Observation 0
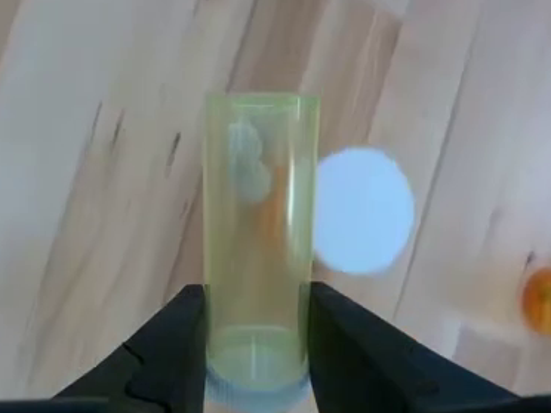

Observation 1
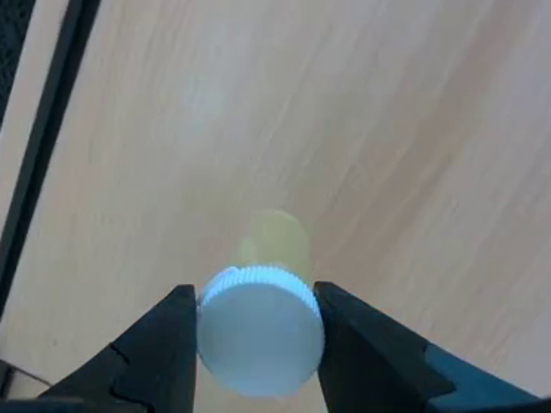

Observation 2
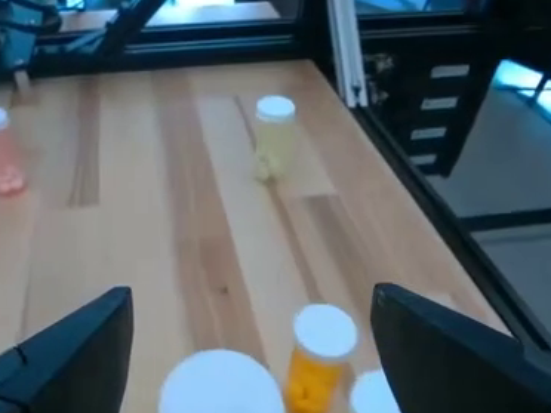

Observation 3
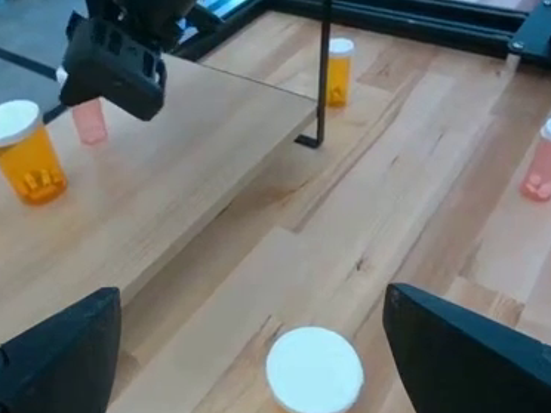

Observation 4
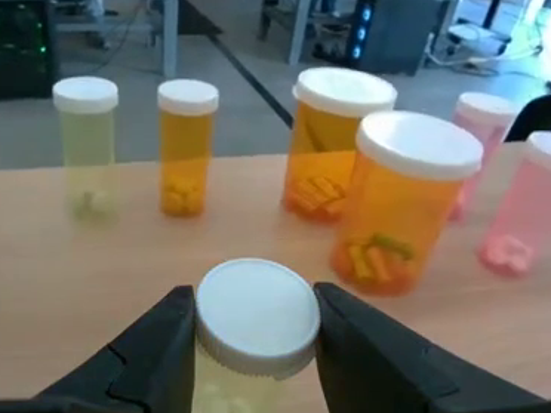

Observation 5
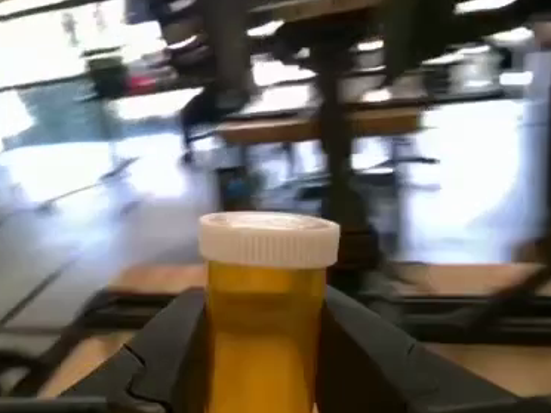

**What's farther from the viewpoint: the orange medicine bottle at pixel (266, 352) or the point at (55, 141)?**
the point at (55, 141)

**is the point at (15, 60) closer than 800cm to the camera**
yes

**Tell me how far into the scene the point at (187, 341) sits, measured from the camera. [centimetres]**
about 7.4cm

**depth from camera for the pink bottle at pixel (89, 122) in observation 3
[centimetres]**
about 37.8cm

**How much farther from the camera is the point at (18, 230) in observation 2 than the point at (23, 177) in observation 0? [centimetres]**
12.1cm

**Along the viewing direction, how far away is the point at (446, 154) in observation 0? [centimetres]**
about 27.5cm

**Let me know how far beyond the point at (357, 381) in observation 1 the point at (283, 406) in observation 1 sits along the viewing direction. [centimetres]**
about 11.1cm

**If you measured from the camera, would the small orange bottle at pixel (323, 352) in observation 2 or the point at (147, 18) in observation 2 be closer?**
the small orange bottle at pixel (323, 352) in observation 2

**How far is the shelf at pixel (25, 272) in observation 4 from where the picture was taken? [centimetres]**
about 18.3cm

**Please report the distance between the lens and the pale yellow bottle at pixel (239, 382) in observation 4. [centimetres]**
about 9.4cm

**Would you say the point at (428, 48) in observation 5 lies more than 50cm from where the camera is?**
no

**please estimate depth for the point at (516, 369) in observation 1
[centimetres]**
about 19.0cm

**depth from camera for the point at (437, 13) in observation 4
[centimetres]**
about 334.2cm

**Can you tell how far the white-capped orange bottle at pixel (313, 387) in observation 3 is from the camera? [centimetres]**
about 22.3cm

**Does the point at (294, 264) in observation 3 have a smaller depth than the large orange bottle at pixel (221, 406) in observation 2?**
no

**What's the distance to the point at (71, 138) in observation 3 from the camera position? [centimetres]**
about 40.0cm

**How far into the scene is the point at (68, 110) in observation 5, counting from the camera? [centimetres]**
about 385.0cm

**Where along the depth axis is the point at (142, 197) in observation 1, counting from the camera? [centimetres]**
about 18.2cm

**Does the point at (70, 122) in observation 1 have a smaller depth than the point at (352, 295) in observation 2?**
yes

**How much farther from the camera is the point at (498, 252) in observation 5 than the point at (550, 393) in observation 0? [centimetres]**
211.9cm

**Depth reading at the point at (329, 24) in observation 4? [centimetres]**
about 346.3cm

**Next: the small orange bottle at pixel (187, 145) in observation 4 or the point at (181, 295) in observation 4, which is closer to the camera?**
the point at (181, 295) in observation 4

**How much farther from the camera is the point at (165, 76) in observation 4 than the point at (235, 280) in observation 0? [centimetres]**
278.6cm

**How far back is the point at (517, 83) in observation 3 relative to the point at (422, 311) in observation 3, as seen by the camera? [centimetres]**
about 41.8cm

